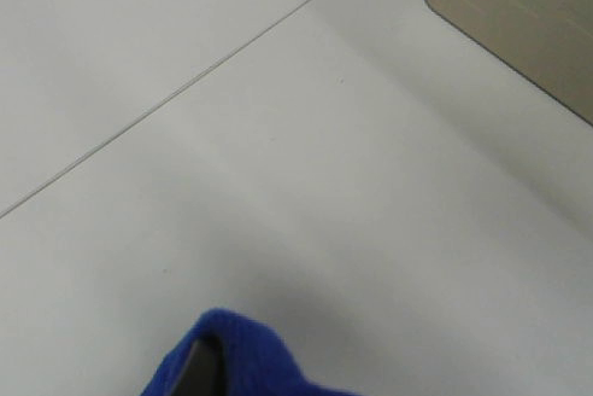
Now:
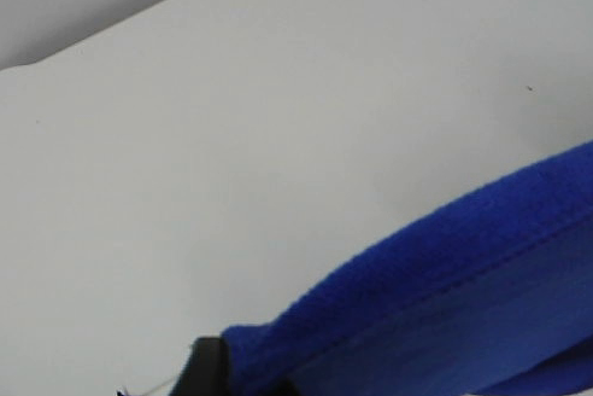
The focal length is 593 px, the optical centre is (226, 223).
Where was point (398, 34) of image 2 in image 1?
out of view
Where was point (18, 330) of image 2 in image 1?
out of view
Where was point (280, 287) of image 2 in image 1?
[13, 167]
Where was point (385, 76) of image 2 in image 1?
out of view
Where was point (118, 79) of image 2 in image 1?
out of view
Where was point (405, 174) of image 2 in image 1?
[148, 21]
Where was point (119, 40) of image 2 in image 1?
out of view
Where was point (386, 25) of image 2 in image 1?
out of view
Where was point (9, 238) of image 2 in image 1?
out of view
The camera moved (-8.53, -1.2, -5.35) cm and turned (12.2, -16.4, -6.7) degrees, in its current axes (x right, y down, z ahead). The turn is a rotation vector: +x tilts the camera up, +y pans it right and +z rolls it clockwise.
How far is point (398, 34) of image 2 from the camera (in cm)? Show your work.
Same point in image 1: out of view, so can't triangulate
Depth by eye ≈ 77.4 cm
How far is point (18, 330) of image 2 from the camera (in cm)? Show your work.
Same point in image 1: out of view, so can't triangulate
Depth by eye ≈ 64.1 cm
